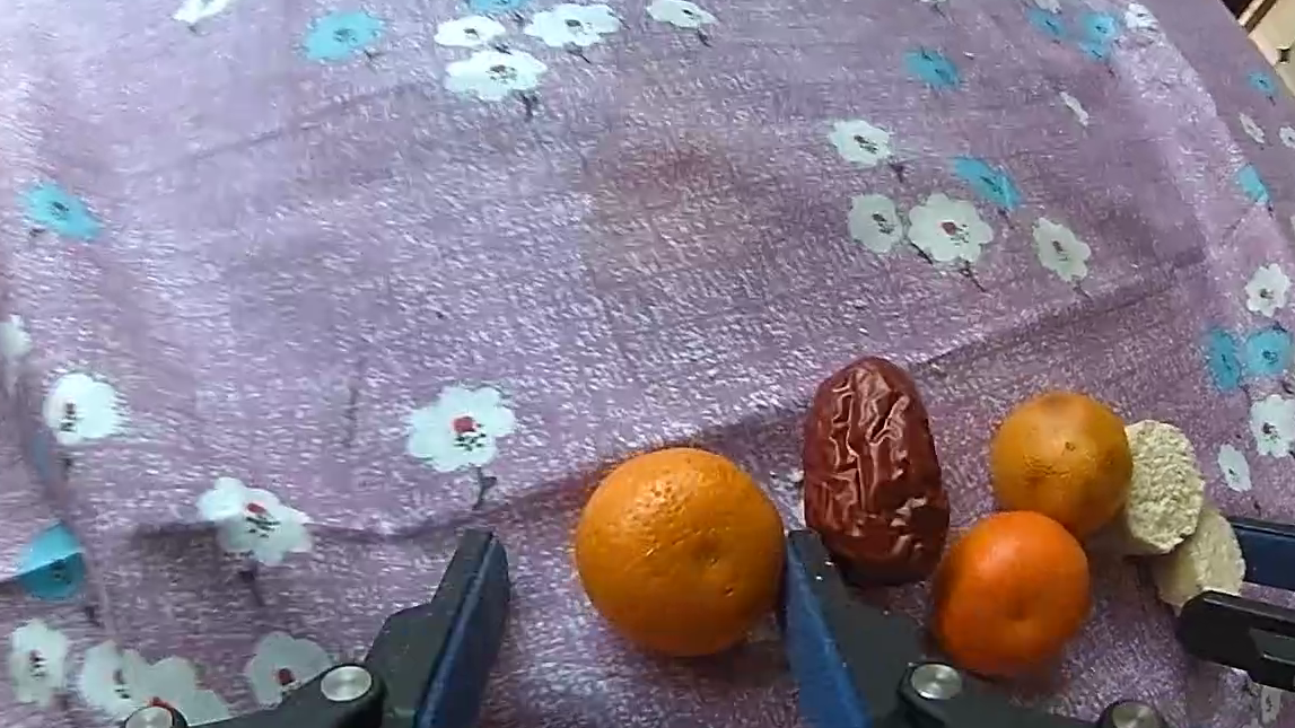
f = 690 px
the large orange breadth (inches):
1.3
the large orange observed depth (inches):
4.0
the date distance to camera (inches):
4.7
